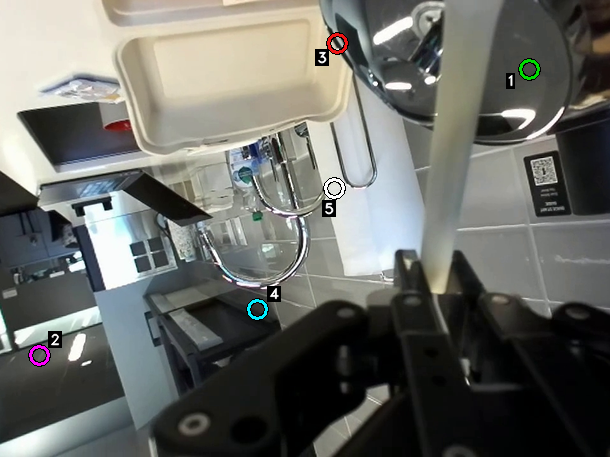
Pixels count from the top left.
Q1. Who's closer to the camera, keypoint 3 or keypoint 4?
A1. keypoint 3

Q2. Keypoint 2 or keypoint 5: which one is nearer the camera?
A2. keypoint 5

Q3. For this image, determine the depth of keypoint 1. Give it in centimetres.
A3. 18.7

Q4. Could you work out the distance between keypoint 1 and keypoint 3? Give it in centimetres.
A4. 10.0

